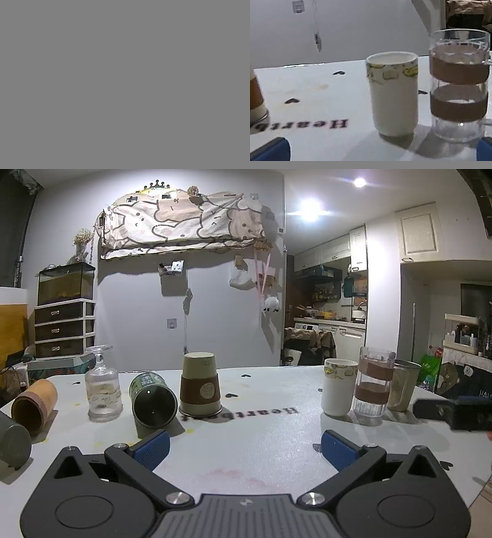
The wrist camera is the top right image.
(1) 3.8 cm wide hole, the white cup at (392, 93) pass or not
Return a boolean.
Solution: False
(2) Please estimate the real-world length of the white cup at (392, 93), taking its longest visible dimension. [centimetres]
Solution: ~11.0 cm
